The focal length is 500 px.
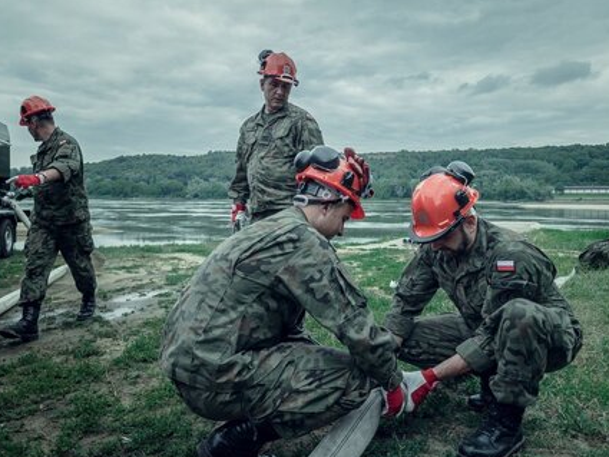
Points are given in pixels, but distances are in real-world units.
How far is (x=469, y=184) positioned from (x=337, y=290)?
1.58 m

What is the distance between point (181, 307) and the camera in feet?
8.04

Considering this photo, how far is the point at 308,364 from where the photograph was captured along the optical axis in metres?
2.65

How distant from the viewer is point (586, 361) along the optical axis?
4.31 meters

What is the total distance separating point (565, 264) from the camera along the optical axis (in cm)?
959

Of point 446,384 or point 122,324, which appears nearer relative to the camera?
point 446,384

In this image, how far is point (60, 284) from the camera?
816 cm

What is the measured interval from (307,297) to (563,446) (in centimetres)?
189

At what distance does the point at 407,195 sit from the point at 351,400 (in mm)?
59843

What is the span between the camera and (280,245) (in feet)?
7.77

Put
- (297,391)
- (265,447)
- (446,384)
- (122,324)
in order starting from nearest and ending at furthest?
(297,391), (265,447), (446,384), (122,324)

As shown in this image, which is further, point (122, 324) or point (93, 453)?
point (122, 324)

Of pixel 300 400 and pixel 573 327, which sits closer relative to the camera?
pixel 300 400

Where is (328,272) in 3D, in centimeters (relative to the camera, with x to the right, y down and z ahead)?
(11, 21, 237)

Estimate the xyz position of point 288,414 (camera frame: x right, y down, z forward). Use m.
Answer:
(-0.08, 0.95, 2.59)

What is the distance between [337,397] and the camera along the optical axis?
2.66 meters

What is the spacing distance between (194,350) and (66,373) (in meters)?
2.41

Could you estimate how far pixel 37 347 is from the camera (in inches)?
193

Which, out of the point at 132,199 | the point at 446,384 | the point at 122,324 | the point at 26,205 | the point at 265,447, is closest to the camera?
the point at 265,447

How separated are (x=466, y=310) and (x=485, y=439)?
2.86 feet

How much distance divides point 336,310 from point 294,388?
523 mm

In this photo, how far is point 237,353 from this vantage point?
2468mm

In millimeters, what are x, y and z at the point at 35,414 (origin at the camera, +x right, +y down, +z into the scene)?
(-1883, 1298, 3458)
